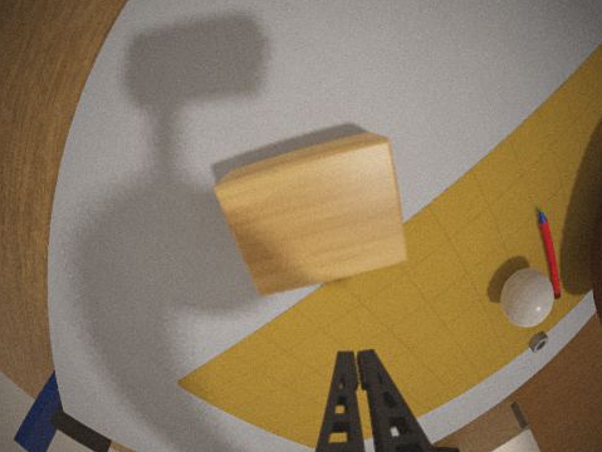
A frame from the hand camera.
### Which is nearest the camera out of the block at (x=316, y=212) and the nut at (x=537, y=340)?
Closer: the block

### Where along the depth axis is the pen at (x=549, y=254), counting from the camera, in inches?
About 5.4 in.

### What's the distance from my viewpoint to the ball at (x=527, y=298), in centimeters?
About 12.2 cm.

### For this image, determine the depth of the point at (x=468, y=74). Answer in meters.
Estimated at 0.104 m.

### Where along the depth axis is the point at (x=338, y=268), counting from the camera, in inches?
Its depth is about 4.3 in.

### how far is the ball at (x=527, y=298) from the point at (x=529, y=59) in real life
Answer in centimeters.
I get 14.0 cm.

